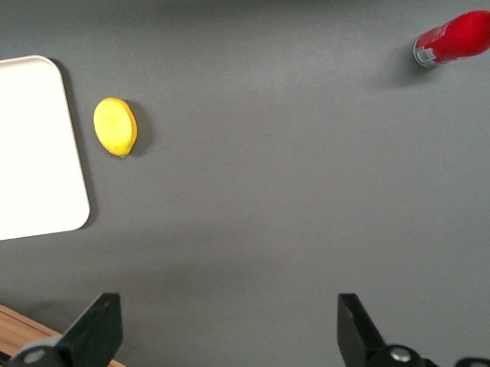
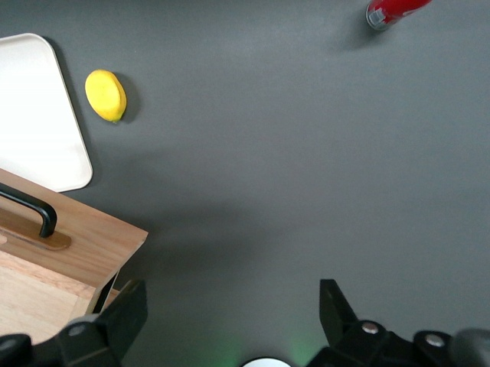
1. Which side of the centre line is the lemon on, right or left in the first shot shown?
left
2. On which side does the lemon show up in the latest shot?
left
